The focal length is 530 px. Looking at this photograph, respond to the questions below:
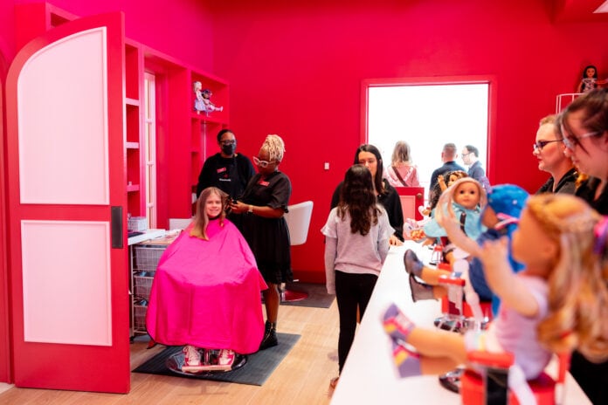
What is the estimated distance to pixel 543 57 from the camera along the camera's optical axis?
216 inches

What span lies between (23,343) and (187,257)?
107cm

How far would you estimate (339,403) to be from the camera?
44.7 inches

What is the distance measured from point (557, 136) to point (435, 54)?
15.5 ft

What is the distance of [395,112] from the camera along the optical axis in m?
6.98

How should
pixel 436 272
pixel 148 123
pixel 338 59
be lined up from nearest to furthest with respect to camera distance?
pixel 436 272 → pixel 148 123 → pixel 338 59

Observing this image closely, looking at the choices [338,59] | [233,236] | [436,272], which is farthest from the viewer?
[338,59]

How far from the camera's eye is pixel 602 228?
70cm

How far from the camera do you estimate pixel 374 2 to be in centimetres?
583

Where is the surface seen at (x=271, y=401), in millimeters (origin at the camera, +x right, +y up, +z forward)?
(-184, -1118, 2967)

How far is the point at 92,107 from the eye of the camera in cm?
297

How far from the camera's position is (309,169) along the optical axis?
6.11 meters

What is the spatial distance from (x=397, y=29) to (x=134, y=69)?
3.00 metres

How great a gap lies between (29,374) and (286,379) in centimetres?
153

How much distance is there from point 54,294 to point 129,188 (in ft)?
3.74

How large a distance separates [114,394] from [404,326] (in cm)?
268

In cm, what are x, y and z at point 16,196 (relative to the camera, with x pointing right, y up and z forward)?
(-168, 3, 309)

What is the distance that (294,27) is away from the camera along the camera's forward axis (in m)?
6.06

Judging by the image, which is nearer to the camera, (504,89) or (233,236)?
(233,236)

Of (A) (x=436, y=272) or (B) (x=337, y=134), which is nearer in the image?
(A) (x=436, y=272)

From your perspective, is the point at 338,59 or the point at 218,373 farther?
the point at 338,59

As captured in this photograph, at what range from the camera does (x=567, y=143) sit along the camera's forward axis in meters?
1.04

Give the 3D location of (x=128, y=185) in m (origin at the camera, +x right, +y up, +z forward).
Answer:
(-1.35, 0.13, 4.09)
